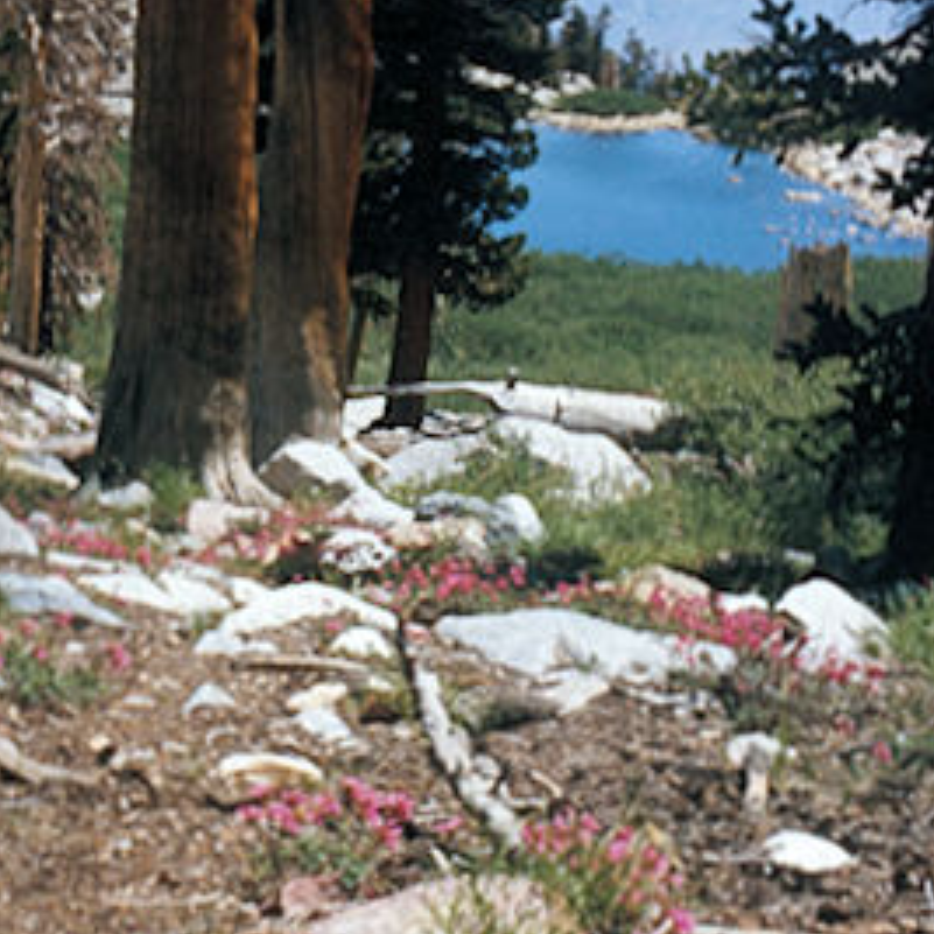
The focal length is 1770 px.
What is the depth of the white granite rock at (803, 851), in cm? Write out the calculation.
Opposite edges: (761, 853), (857, 861)
True size ≈ 25.3 cm
Size in the image = √((857 - 761)² + (861 - 853)²) = 96 px
Depth = focal length · true size / size in the image = 1770 · 25.3 / 96 = 466.5 cm
